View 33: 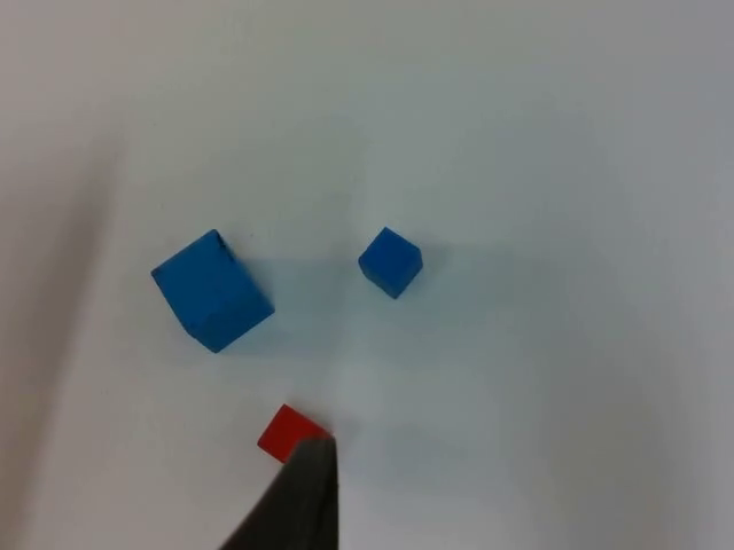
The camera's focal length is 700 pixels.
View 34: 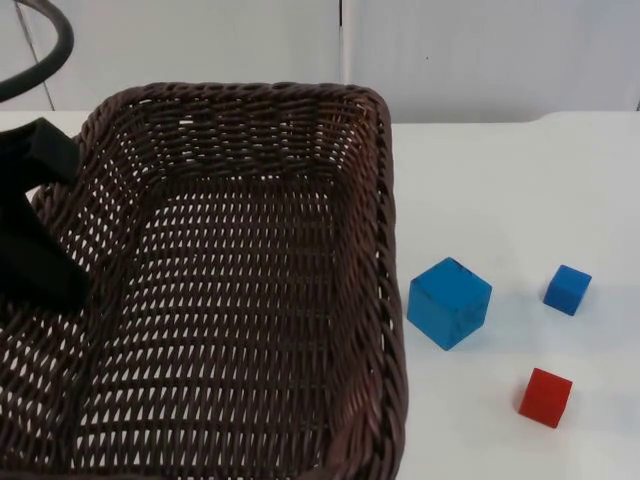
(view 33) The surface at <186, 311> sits 419 millimetres from the camera.
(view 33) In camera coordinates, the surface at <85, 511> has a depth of 437 millimetres.
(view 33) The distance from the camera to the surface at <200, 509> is 425 millimetres.
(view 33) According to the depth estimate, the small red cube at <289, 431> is 405 millimetres from the camera.
